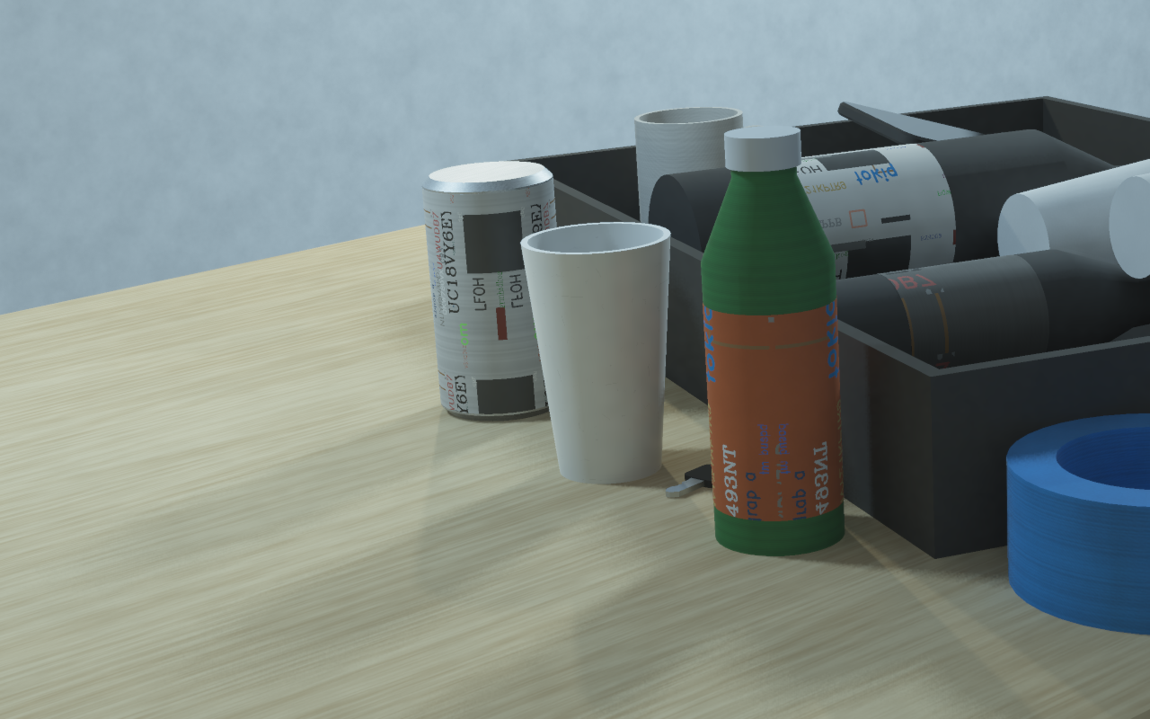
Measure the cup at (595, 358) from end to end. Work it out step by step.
Real size ≈ 12.2 cm
Opposite edges: (595, 223), (595, 483)
Apparent size = 483 - 223 = 260 px
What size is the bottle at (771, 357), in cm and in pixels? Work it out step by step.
Real size ≈ 17.2 cm
Opposite edges: (762, 126), (780, 556)
Apparent size = √((780 - 762)² + (556 - 126)²) = 430 px
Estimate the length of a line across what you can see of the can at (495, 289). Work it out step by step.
Real size ≈ 13.0 cm
Opposite edges: (485, 163), (507, 420)
Apparent size = √((507 - 485)² + (420 - 163)²) = 258 px
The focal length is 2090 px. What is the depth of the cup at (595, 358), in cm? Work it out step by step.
Depth = focal length · real size / apparent size = 2090 · 12.2 / 260 = 98.1 cm
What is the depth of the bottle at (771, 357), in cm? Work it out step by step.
Depth = focal length · real size / apparent size = 2090 · 17.2 / 430 = 83.6 cm
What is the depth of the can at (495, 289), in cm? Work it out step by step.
Depth = focal length · real size / apparent size = 2090 · 13.0 / 258 = 105.3 cm
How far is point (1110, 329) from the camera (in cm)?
104.9
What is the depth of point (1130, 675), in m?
0.708
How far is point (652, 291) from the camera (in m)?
0.923
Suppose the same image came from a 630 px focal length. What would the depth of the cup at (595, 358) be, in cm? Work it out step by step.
Depth = focal length · real size / apparent size = 630 · 12.2 / 260 = 29.6 cm
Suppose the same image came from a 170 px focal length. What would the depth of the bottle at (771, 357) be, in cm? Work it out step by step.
Depth = focal length · real size / apparent size = 170 · 17.2 / 430 = 6.8 cm
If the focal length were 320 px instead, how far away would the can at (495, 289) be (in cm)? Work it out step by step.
Depth = focal length · real size / apparent size = 320 · 13.0 / 258 = 16.1 cm
